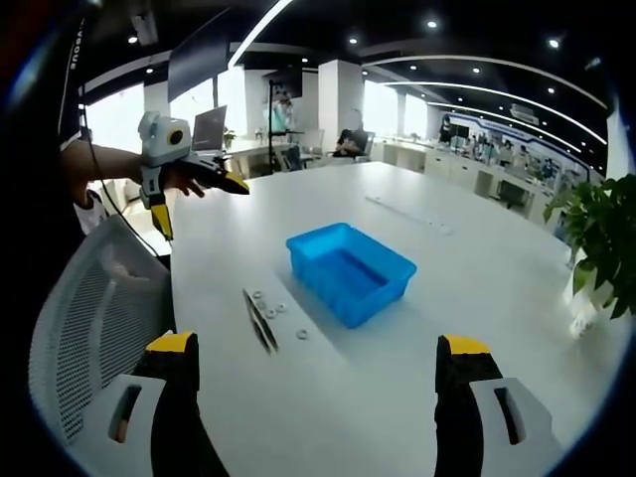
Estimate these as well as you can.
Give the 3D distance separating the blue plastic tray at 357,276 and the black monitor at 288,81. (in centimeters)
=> 196.7 cm.
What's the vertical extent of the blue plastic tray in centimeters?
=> 5.3 cm.
